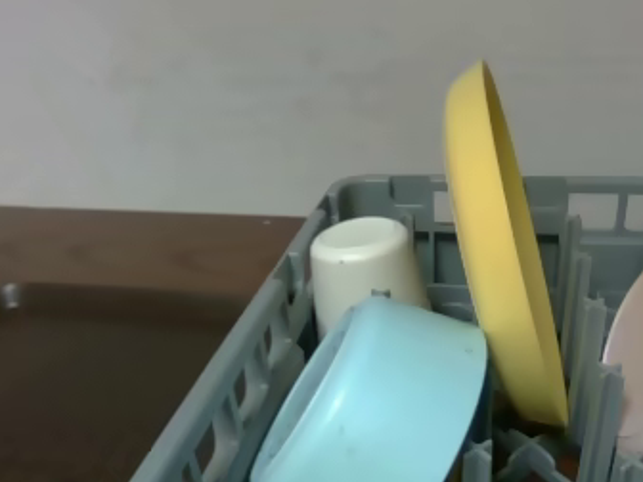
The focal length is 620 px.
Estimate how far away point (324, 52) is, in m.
0.57
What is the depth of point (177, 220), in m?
0.66
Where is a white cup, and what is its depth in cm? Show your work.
Position in the image: (364, 261)
Edge pixels: (312, 284), (413, 256)
Size in pixels = sqrt((413 - 312)**2 + (284 - 256)**2) = 105 px
Physical size ~ 5.8 cm
Depth = focal length * physical size / size in pixels = 620 * 5.8 / 105 = 34.2 cm
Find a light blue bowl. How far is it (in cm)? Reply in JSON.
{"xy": [368, 431], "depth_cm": 20.4}
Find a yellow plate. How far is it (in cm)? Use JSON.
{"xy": [504, 274], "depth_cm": 23.5}
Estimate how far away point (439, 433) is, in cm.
20.6
